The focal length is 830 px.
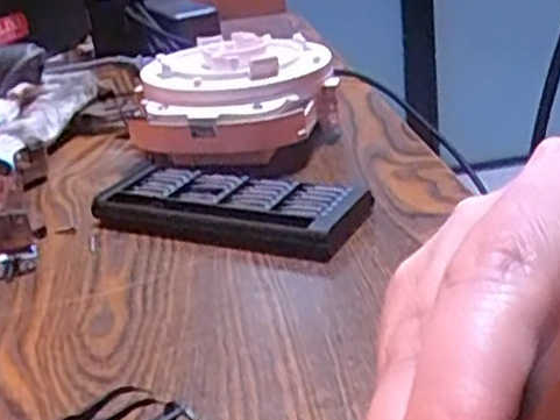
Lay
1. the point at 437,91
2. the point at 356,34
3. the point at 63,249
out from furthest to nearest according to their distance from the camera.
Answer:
1. the point at 437,91
2. the point at 356,34
3. the point at 63,249

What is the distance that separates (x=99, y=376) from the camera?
0.361 m

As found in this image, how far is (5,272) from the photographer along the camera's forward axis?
456mm

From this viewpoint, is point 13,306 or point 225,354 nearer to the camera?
point 225,354

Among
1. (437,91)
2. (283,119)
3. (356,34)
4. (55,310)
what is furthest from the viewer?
(437,91)

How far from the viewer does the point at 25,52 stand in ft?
2.147

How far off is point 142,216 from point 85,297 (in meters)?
0.073

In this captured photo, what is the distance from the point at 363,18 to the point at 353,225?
1.689 metres

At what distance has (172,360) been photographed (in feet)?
1.205

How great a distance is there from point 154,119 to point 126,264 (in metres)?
0.133

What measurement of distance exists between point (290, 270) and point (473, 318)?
1.065ft

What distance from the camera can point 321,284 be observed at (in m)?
0.420

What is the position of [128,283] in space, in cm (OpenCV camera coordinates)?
(-7.9, 3.8, 43.7)

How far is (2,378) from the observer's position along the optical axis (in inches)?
14.46

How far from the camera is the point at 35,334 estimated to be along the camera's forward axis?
398 millimetres

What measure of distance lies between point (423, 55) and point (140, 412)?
2035 millimetres

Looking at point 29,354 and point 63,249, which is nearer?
point 29,354

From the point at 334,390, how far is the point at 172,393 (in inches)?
2.64

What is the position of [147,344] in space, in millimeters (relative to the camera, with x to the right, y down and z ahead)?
(-60, 61, 381)

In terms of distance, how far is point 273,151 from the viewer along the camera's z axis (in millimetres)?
555

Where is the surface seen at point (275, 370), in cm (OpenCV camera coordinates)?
(-0.2, 6.7, 35.0)

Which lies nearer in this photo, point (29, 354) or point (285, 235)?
point (29, 354)

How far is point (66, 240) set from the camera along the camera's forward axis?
491 mm
